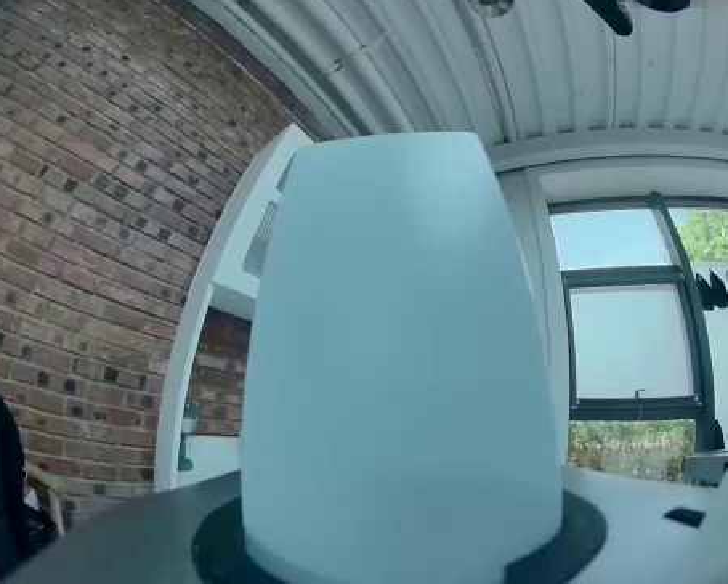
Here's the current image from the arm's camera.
Could you estimate how far the board seen at (396,398) is from the camera? Reply in plain English. Answer: 6.0 centimetres, roughly.
How much distance lies between the surface at (182,310) and the board seen at (396,398), point to point? Reply in plain English. Answer: Roughly 94.9 centimetres in a straight line.
What's the distance from my viewpoint to the surface at (348,212)? Reply in plain English. Answer: Around 9.4 centimetres.
